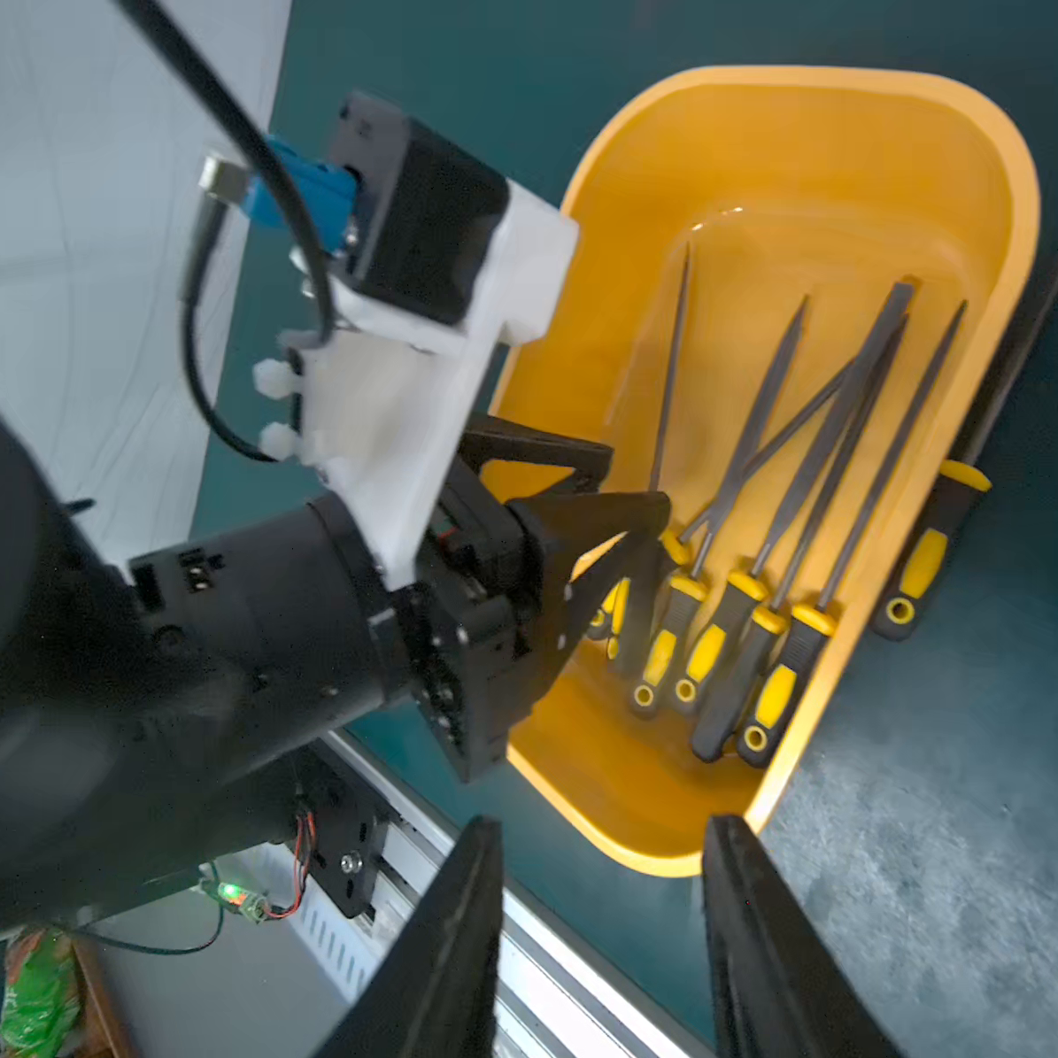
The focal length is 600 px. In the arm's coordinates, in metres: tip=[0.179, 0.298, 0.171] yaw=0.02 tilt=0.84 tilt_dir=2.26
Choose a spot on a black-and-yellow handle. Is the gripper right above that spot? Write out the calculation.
Black-and-yellow handle: pixel (958, 489)
Where the gripper would land: (774, 758)
Error right in the image ≈ 0.052 m
Error up in the image ≈ 0.083 m
Image right, in the arm's axes = (cos(yaw), sin(yaw)) = (cos(0.02), sin(0.02)) = (1.000, 0.020)
Image up, in the arm's axes = (-sin(yaw), cos(yaw)) = (-0.020, 1.000)
Move = error right * image right + error up * image up = 0.052 * (1.000, 0.020) + 0.083 * (-0.020, 1.000) = (0.050, 0.084) m
Target = tip + move = (0.179, 0.298) + (0.050, 0.084) = (0.229, 0.382) m
Distance to move = sqrt(0.050^2 + 0.084^2) = 0.098 m
Lined up (within 0.02 m)? 0.098 >= 0.02, so no
